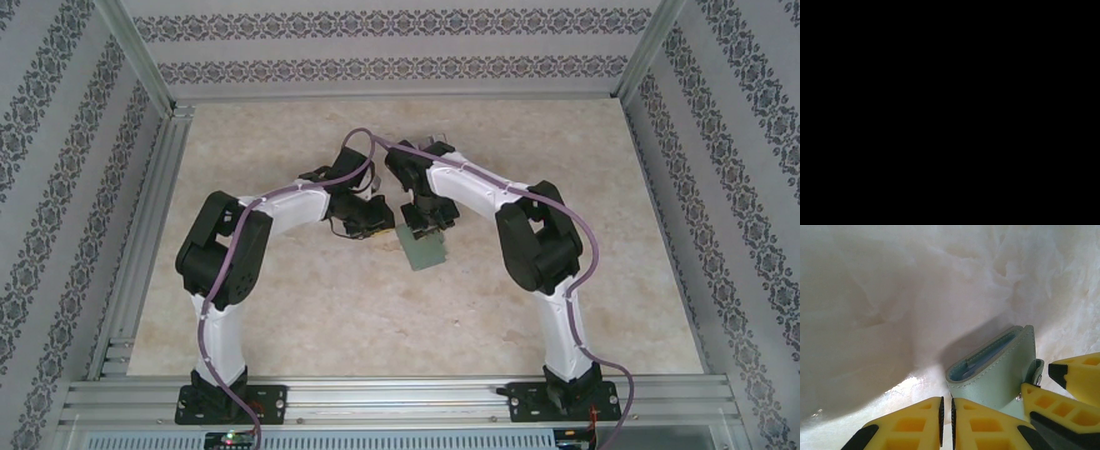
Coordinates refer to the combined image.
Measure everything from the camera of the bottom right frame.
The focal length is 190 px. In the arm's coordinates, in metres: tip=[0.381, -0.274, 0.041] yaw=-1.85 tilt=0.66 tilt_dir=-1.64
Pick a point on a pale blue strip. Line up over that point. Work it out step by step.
Pale blue strip: pixel (980, 361)
Where the gripper would land: (924, 385)
Gap right in the picture ≈ 0.038 m
Gap up in the picture ≈ 0.009 m
Picture right, in the arm's axes = (cos(yaw), sin(yaw)) = (cos(-1.85), sin(-1.85)) = (-0.276, -0.961)
Picture up, in the arm's axes = (-sin(yaw), cos(yaw)) = (0.961, -0.276)
Move = gap right × picture right + gap up × picture up = 0.038 × (-0.276, -0.961) + 0.009 × (0.961, -0.276) = (-0.002, -0.039) m
New position = tip + move = (0.381, -0.274) + (-0.002, -0.039) = (0.379, -0.313) m
Length of the move = √((-0.002)² + (-0.039)²) = 0.039 m
Lined up before moving (within 0.02 m)? 0.039 ≥ 0.02, so no
